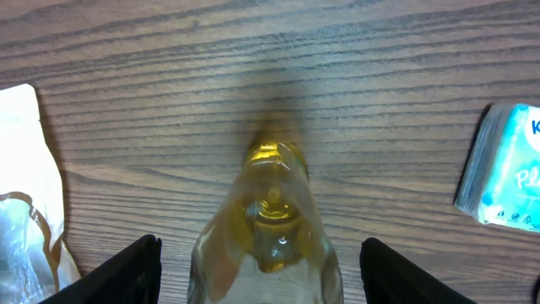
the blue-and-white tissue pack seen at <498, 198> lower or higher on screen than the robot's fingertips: Higher.
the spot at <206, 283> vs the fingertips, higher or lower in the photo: Lower.
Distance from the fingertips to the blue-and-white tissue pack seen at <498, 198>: 15.6 cm.
